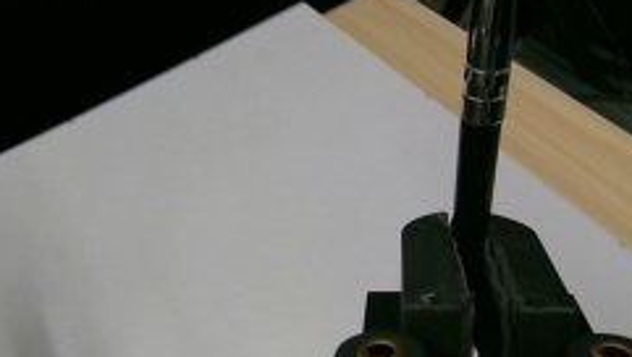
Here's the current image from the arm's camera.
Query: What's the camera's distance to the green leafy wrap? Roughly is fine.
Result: Not in view
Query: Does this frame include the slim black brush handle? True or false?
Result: True
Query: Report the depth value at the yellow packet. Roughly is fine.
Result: Not found
